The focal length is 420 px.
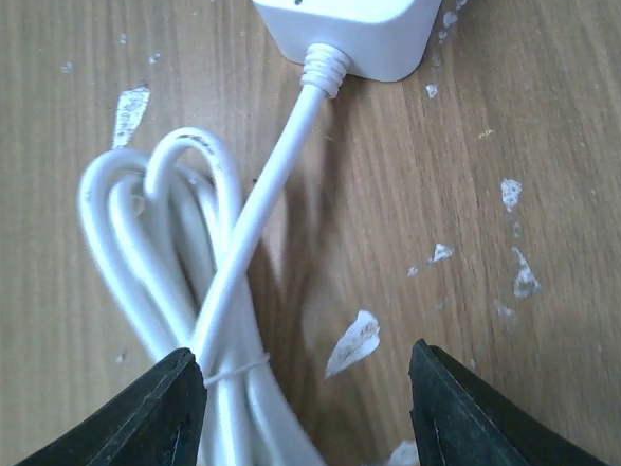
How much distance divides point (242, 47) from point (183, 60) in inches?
0.94

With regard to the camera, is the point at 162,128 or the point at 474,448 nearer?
the point at 474,448

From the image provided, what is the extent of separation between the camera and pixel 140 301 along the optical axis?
11.1 centimetres

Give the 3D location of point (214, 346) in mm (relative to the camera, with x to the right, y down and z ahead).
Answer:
(-26, 31, 111)

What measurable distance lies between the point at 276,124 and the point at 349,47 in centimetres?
3.6

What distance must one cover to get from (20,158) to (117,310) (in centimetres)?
8.0

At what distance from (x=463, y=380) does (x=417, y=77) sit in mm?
93

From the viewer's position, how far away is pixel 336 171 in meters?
0.132

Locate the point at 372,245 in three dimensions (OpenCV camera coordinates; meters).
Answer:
(0.019, 0.004, 0.127)

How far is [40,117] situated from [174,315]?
11.5cm

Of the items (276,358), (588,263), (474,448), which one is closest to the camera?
(474,448)

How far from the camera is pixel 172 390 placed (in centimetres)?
7.5

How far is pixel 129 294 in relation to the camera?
11.0 centimetres

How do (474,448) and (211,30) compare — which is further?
(211,30)

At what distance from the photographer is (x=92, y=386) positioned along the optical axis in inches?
5.84

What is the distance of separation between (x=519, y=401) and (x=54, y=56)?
8.27 inches

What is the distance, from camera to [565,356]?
0.111 meters

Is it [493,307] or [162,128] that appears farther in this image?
[162,128]

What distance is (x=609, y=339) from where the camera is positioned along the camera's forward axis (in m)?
0.108

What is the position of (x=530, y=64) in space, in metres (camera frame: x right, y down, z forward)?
(0.064, -0.049, 0.120)

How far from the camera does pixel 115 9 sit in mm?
162

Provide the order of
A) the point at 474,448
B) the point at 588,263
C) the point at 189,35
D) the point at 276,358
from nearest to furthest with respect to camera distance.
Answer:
the point at 474,448, the point at 588,263, the point at 276,358, the point at 189,35

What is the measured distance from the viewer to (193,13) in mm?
152
